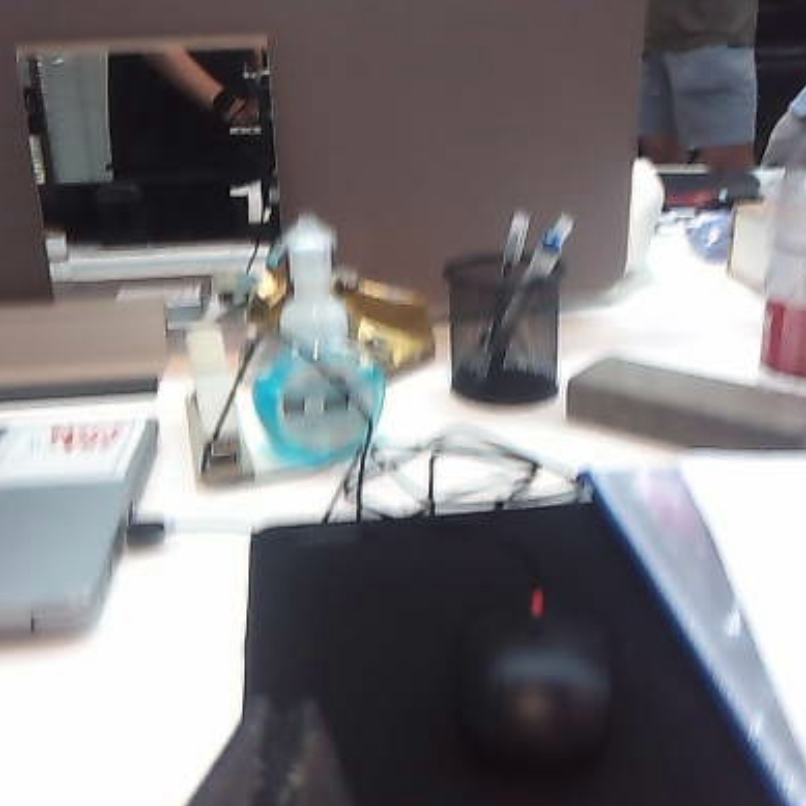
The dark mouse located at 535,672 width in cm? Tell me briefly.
About 5.9 centimeters.
